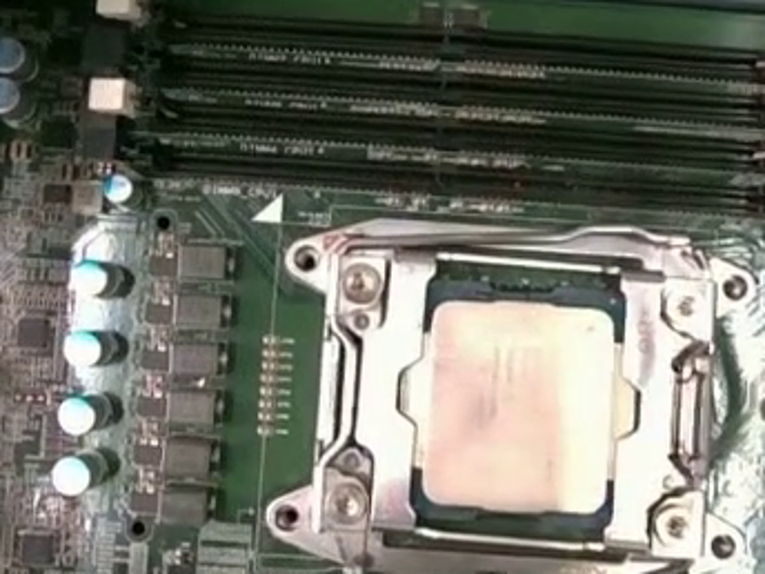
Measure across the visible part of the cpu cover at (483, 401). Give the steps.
Real size ≈ 8.4 cm
Endpoints: (319, 394), (715, 412)
Apparent size = √((715 - 319)² + (412 - 394)²) = 396 px
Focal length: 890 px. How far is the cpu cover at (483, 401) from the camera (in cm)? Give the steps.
Depth = focal length · real size / apparent size = 890 · 8.4 / 396 = 18.9 cm
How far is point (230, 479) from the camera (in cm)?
19.0
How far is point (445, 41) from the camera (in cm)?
19.3
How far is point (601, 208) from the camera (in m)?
0.194
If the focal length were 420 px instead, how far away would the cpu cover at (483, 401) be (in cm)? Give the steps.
Depth = focal length · real size / apparent size = 420 · 8.4 / 396 = 8.9 cm
